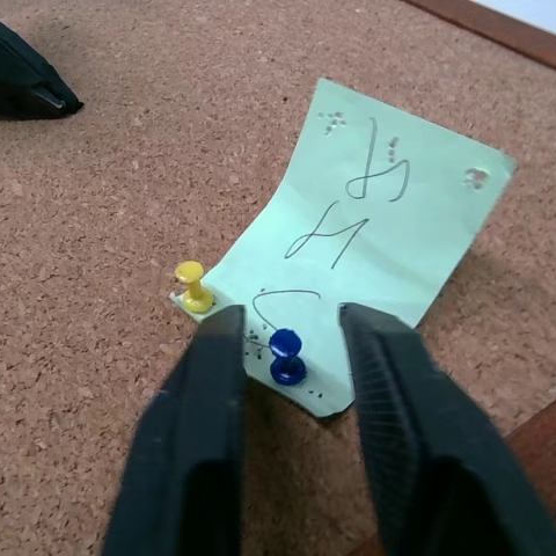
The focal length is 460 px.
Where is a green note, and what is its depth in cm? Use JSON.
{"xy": [386, 196], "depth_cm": 11.1}
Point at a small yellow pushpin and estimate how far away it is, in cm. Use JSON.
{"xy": [198, 298], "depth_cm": 11.3}
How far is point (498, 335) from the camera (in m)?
0.105
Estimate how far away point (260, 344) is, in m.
0.108
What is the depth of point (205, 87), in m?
0.180
